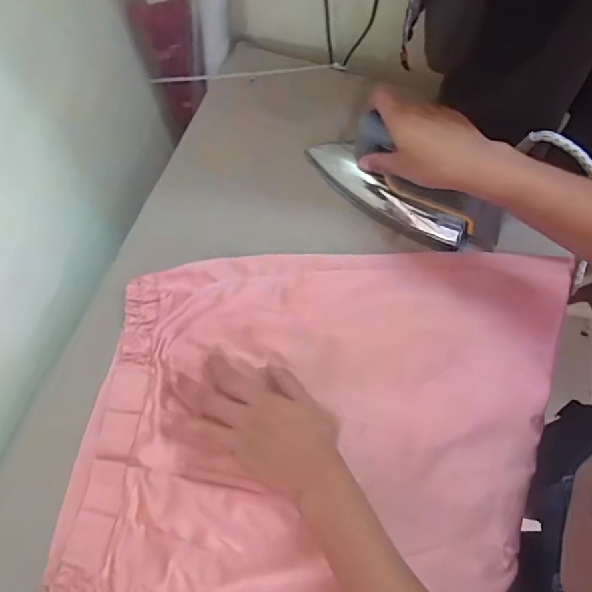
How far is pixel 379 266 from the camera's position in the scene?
0.49 metres

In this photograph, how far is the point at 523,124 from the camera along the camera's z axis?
42.5 centimetres

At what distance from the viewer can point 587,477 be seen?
359 mm

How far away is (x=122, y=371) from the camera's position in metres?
0.47

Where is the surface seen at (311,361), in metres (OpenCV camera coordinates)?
(0.016, 0.065, 0.463)

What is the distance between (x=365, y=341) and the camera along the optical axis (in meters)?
0.47

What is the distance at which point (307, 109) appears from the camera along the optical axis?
55.8 centimetres

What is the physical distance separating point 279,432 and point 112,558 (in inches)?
7.45

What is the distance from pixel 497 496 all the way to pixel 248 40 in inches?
24.04

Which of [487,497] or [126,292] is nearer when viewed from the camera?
[487,497]

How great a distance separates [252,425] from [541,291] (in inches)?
12.54

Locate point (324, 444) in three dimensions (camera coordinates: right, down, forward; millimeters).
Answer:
(25, 127, 401)

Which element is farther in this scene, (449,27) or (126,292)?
(126,292)

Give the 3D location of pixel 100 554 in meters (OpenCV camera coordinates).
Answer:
(-0.174, 0.231, 0.435)

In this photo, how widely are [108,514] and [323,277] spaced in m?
0.30

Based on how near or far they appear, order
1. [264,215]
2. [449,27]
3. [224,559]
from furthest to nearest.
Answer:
1. [264,215]
2. [224,559]
3. [449,27]

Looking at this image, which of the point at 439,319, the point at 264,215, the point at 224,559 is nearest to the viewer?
the point at 224,559

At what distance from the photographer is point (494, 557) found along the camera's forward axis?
1.355ft

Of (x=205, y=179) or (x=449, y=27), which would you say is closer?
(x=449, y=27)

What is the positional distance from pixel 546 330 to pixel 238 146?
391mm

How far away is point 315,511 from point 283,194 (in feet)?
1.07

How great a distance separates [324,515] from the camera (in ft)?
1.20

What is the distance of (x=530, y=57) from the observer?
374 mm
